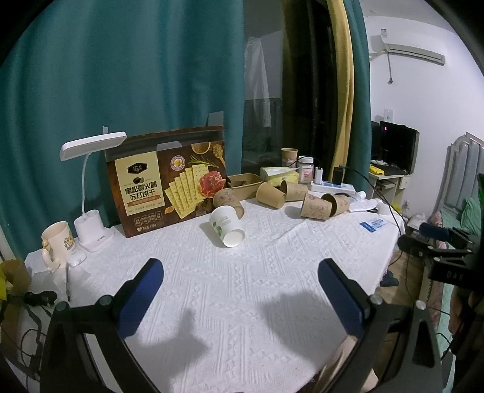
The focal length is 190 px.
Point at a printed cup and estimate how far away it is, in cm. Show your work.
Pixel: (268, 194)
Endpoints: (257, 188), (283, 204)
Apparent span = √((283 - 257)² + (204 - 188)²) = 31 px
Physical span ≈ 9.6 cm
Depth = focal length × physical span / apparent span = 190 × 9.6 / 31 = 58.8 cm
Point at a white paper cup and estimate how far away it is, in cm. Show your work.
Pixel: (224, 220)
Endpoints: (218, 207), (237, 245)
Apparent span = √((237 - 218)² + (245 - 207)²) = 42 px
Physical span ≈ 10.2 cm
Depth = focal length × physical span / apparent span = 190 × 10.2 / 42 = 46.1 cm
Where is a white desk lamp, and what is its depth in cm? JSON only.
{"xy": [93, 234], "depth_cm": 39.6}
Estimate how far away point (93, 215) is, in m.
0.405
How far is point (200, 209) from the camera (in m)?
0.553
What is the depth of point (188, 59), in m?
0.444
